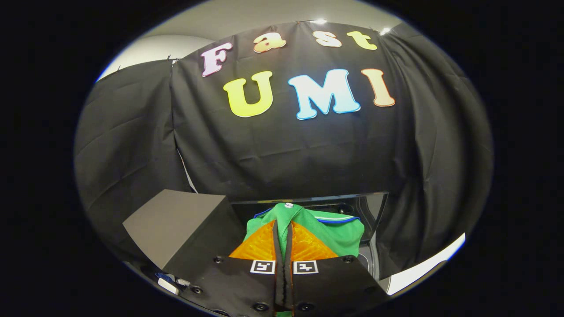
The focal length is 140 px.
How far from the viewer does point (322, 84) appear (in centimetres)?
66.1

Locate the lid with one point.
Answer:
(172, 224)

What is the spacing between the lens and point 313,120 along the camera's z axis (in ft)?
2.436

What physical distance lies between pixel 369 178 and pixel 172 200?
3.335ft

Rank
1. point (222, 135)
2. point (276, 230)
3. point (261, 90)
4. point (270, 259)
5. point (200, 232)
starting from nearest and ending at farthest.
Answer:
point (270, 259) → point (276, 230) → point (200, 232) → point (261, 90) → point (222, 135)

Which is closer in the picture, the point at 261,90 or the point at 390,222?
the point at 261,90

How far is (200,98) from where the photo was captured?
0.735 metres

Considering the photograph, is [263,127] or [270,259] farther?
[263,127]

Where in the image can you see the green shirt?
[339, 233]

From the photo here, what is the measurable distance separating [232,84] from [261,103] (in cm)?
26.1

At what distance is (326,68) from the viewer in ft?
2.034

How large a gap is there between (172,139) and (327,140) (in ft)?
3.369

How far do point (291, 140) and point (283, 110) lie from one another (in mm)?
205

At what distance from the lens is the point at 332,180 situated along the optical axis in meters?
0.829

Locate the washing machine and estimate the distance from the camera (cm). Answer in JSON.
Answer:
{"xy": [374, 211], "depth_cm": 28.0}

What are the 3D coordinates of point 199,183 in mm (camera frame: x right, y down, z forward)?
(-636, 189, 897)

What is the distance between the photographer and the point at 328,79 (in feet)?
2.107

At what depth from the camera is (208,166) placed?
0.885 metres

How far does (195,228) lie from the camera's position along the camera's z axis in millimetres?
220

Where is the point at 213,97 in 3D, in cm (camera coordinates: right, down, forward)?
(-47.1, -47.6, 75.0)
